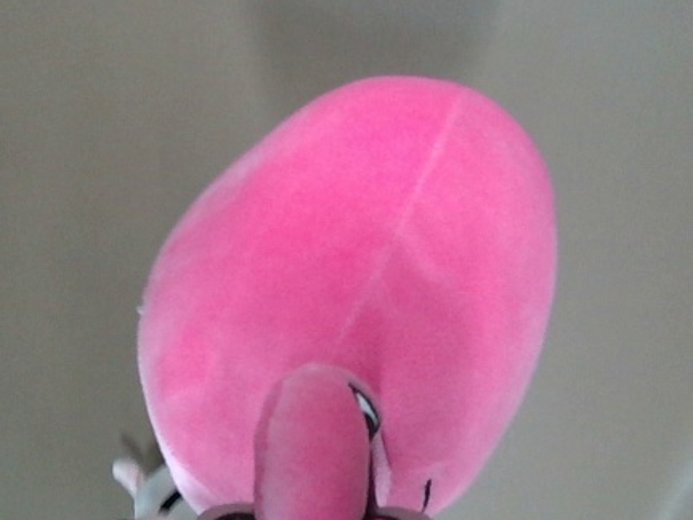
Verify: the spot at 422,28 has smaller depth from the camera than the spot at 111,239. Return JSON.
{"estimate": true}
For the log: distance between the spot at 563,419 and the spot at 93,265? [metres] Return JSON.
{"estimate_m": 0.403}
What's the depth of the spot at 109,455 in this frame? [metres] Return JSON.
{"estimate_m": 0.582}
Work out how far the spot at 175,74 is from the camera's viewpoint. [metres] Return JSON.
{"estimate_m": 0.433}
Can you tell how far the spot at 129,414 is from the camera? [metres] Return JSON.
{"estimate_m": 0.559}
